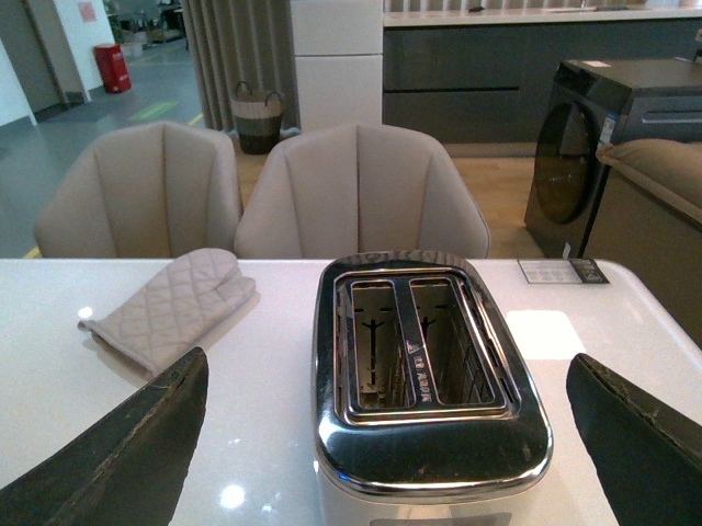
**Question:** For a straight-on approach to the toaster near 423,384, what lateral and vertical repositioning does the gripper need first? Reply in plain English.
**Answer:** Adjust 4.2 cm to the right and 15.2 cm down.

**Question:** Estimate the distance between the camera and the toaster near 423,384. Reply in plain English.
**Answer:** It's roughly 30.3 cm from the lens.

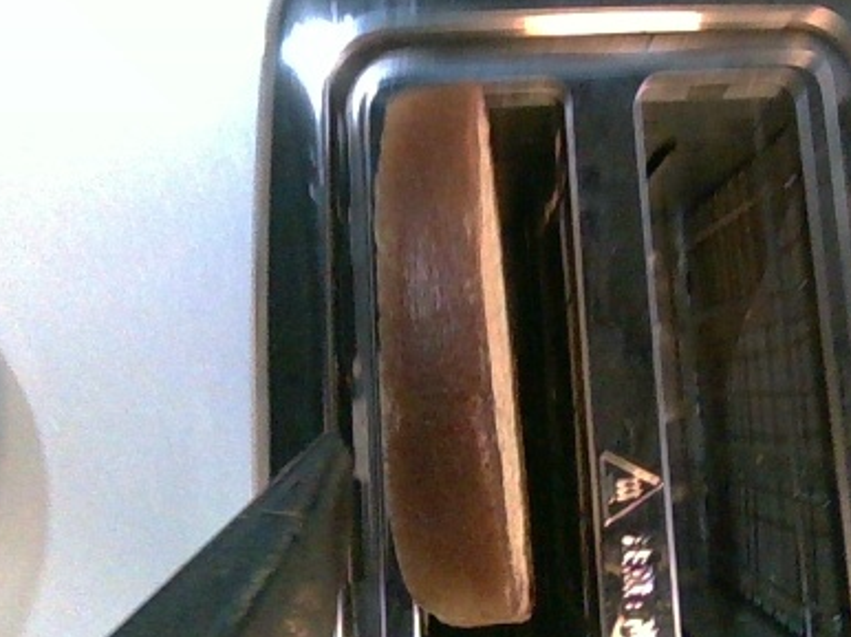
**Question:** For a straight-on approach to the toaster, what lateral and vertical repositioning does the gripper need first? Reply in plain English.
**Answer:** Adjust 1.0 cm to the right and 1.6 cm up.

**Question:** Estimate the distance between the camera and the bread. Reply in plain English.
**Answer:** It's roughly 14.6 cm from the lens.

